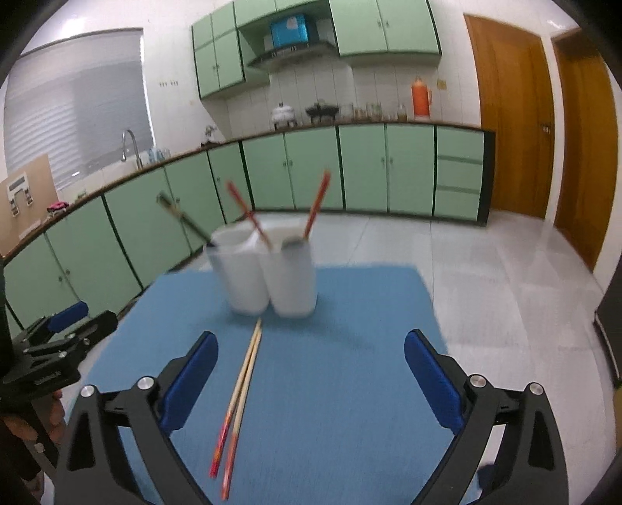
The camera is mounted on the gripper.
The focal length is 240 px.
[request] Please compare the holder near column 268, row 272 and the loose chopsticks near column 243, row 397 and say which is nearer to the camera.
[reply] The loose chopsticks
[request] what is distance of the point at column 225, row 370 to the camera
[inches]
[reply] 10.9 inches
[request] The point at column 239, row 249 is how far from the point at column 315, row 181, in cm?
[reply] 176.5 centimetres
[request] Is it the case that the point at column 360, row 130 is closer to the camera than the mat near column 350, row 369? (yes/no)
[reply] No
